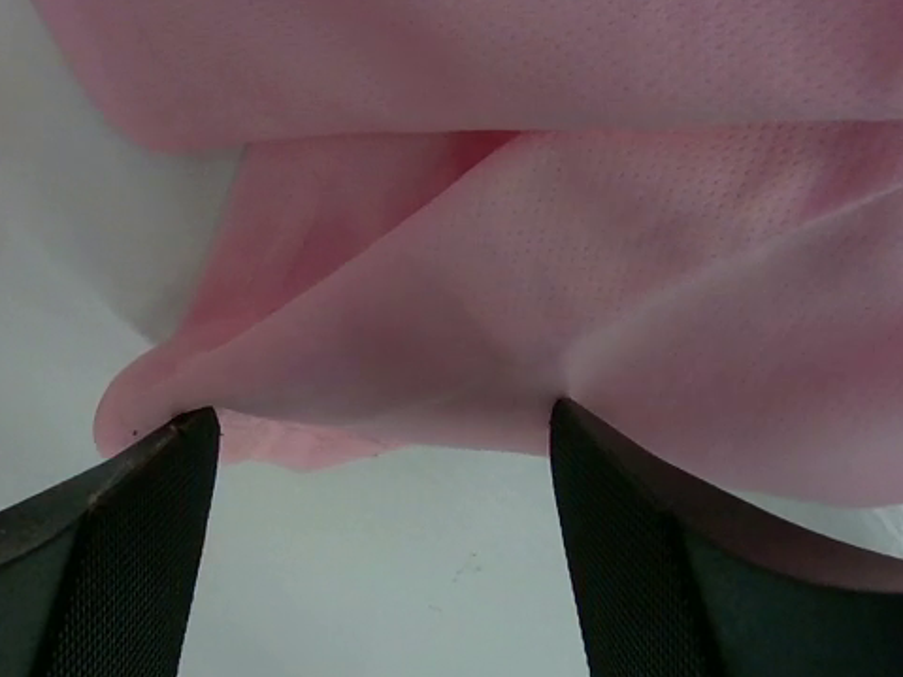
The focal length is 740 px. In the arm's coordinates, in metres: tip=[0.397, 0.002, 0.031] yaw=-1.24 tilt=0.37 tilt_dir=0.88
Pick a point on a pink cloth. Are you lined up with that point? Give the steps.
Pink cloth: at (728, 261)
Spot straight below the gripper: (377, 417)
Offset right in the image ≈ 0.057 m
Offset up in the image ≈ 0.043 m
Image right, in the arm's axes = (cos(yaw), sin(yaw)) = (cos(-1.24), sin(-1.24)) = (0.325, -0.946)
Image up, in the arm's axes = (-sin(yaw), cos(yaw)) = (0.946, 0.325)
Move = offset right × image right + offset up × image up = 0.057 × (0.325, -0.946) + 0.043 × (0.946, 0.325) = (0.059, -0.040) m
Goal = tip + move = (0.397, 0.002) + (0.059, -0.040) = (0.456, -0.038) m
Distance to move = √(0.059² + (-0.040)²) = 0.071 m
Lined up (within 0.02 m)? 0.071 ≥ 0.02, so no
